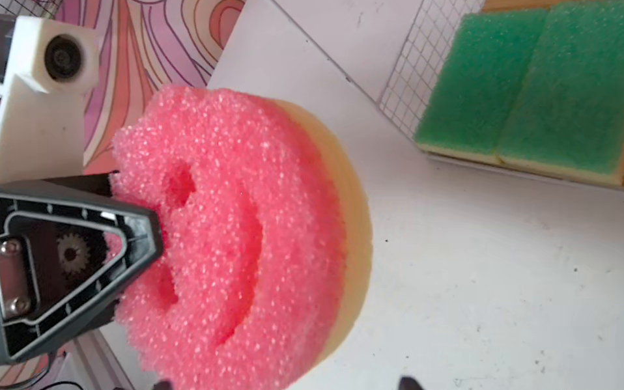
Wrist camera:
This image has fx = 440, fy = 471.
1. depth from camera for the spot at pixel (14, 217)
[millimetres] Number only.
168
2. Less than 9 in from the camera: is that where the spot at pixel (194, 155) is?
yes
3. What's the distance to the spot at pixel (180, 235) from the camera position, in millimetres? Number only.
151
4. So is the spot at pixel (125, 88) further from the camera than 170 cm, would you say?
no
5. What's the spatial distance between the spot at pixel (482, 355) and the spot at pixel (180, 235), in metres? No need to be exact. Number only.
0.24
